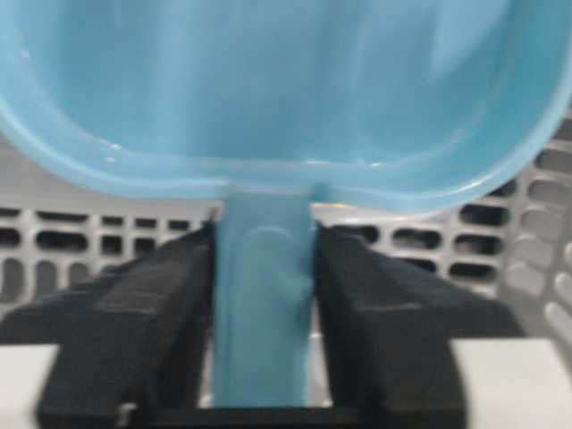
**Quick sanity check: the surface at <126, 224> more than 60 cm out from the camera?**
no

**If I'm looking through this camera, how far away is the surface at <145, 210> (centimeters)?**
23.5 cm

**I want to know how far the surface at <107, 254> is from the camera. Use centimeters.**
24.4 cm

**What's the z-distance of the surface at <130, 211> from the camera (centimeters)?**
23.4 cm

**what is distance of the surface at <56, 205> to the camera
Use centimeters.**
23.2 cm

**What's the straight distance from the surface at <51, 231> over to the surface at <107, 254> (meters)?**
0.026 m

